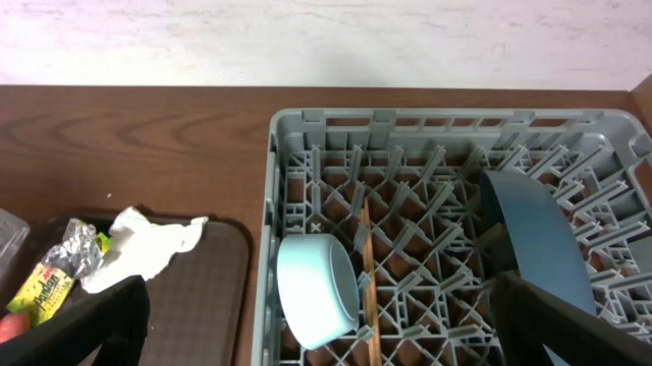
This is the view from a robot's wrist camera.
end effector approach offset of the white bowl near column 318, row 284:
0.17 m.
